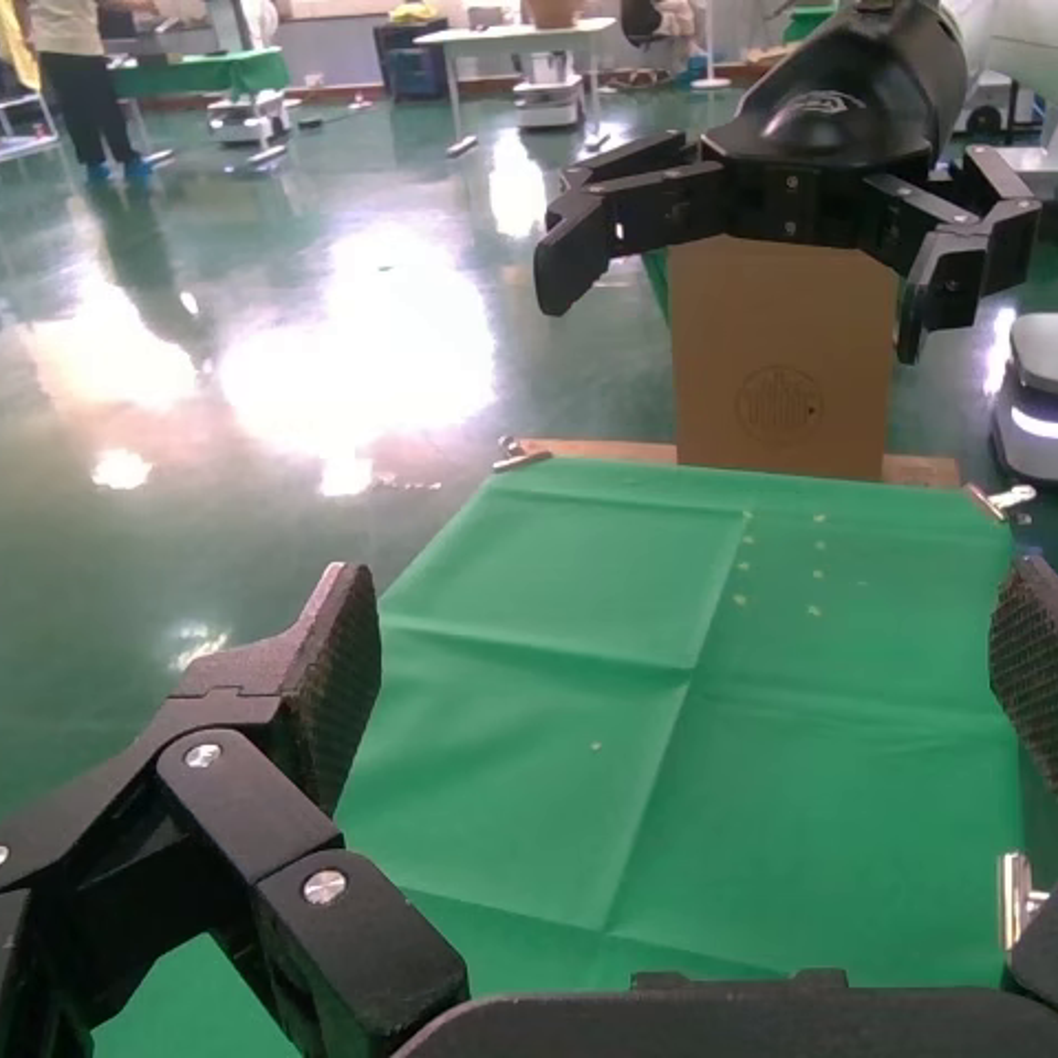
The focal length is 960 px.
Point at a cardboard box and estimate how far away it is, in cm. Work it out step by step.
Location: (785, 309)
Opposite edges: (672, 348), (892, 367)
Span in pixels = √((892 - 672)² + (367 - 348)²) = 221 px
True span ≈ 36.4 cm
Depth = focal length × true span / span in pixels = 960 × 36.4 / 221 = 158.1 cm
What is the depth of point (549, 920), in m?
0.630
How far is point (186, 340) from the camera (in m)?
3.211
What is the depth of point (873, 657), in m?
0.835
